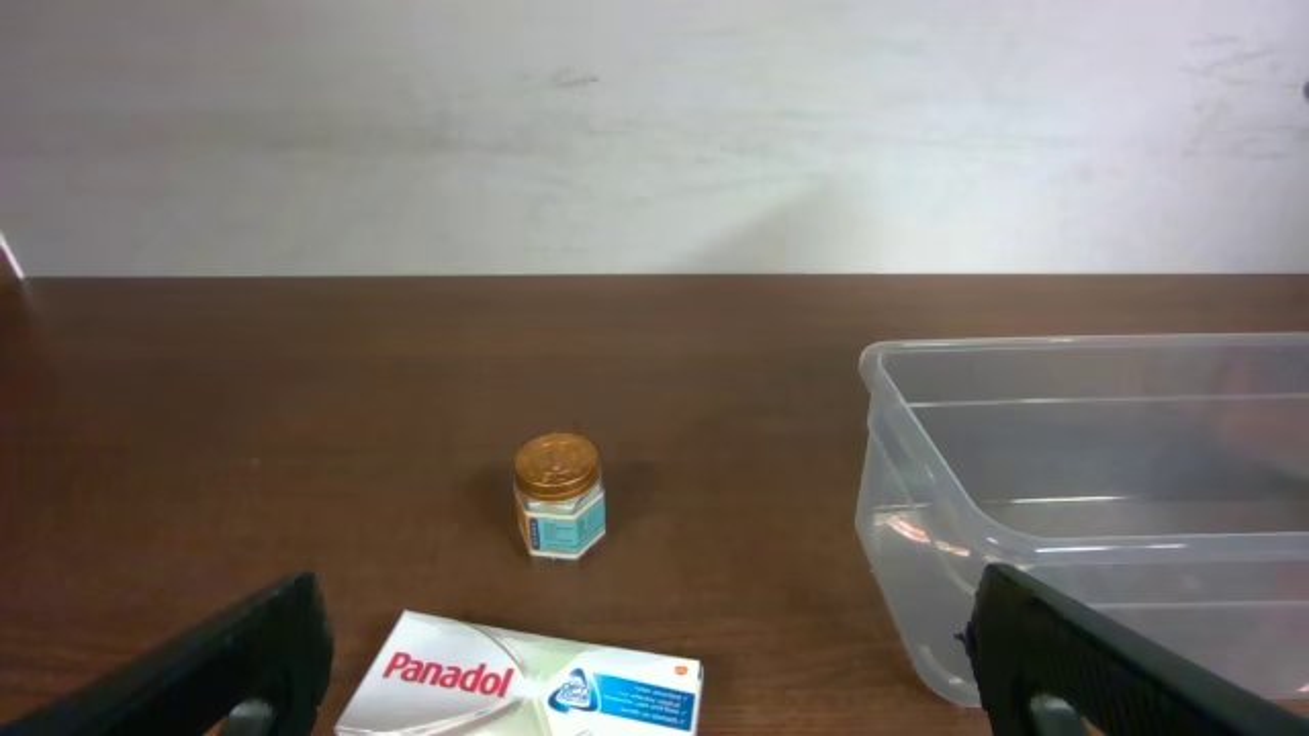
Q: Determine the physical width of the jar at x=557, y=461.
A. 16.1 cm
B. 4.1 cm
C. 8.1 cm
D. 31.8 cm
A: B
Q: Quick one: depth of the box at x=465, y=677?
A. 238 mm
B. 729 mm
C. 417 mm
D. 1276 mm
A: A
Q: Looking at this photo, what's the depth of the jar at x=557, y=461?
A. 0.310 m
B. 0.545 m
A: A
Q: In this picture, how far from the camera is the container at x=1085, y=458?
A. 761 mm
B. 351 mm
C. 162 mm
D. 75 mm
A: B
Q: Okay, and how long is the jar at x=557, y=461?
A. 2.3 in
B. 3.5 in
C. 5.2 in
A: A
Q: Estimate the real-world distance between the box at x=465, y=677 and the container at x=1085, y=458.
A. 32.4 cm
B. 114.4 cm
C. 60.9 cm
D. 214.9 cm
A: A
